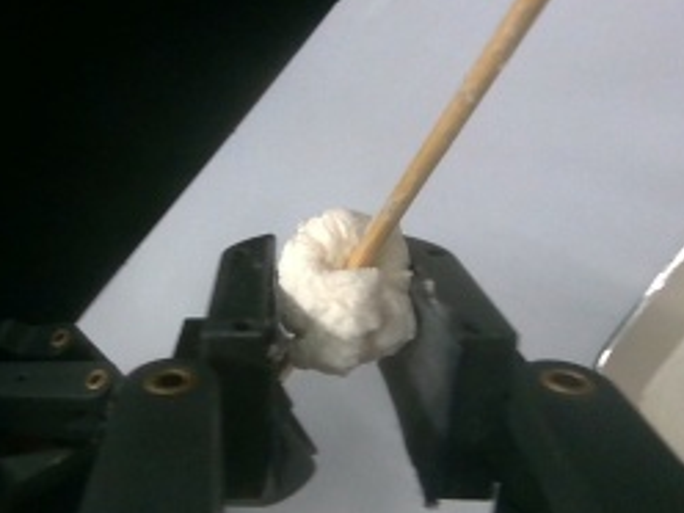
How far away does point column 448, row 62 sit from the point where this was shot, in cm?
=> about 32.9 cm
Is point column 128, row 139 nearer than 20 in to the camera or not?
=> nope
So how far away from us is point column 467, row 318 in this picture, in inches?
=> about 3.2 in
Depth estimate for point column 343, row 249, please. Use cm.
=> about 9.8 cm
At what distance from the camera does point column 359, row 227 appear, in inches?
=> about 4.0 in
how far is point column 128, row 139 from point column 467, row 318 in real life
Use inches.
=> about 36.2 in
